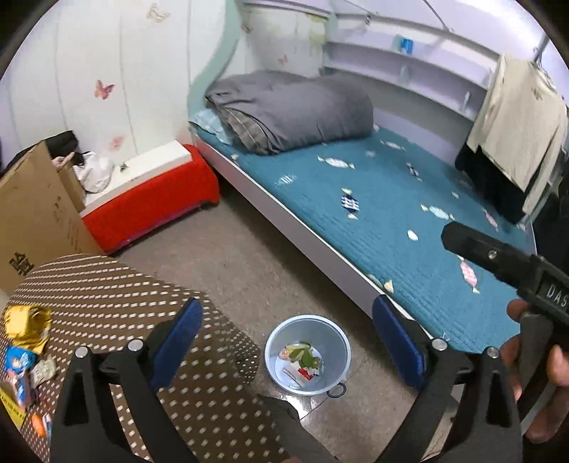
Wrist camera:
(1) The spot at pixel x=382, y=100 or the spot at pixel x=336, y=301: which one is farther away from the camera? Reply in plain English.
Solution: Between the spot at pixel x=382, y=100 and the spot at pixel x=336, y=301, the more distant from the lens is the spot at pixel x=382, y=100.
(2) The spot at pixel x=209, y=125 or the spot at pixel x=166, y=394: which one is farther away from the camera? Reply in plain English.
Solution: Between the spot at pixel x=209, y=125 and the spot at pixel x=166, y=394, the more distant from the lens is the spot at pixel x=209, y=125.
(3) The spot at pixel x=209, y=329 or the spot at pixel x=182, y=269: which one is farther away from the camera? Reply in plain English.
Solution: Between the spot at pixel x=209, y=329 and the spot at pixel x=182, y=269, the more distant from the lens is the spot at pixel x=182, y=269.
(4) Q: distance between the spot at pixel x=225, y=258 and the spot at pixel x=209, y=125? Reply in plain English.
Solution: The distance of the spot at pixel x=225, y=258 from the spot at pixel x=209, y=125 is about 29.8 inches.
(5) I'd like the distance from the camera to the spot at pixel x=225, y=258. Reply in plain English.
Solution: Seen from the camera, the spot at pixel x=225, y=258 lies at a depth of 42.6 inches.
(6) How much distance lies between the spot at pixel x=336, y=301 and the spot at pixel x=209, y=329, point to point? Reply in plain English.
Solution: The segment joining the spot at pixel x=336, y=301 and the spot at pixel x=209, y=329 has a length of 33.5 inches.
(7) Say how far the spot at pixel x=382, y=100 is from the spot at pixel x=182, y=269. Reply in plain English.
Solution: The straight-line distance between the spot at pixel x=382, y=100 and the spot at pixel x=182, y=269 is 68.2 inches.
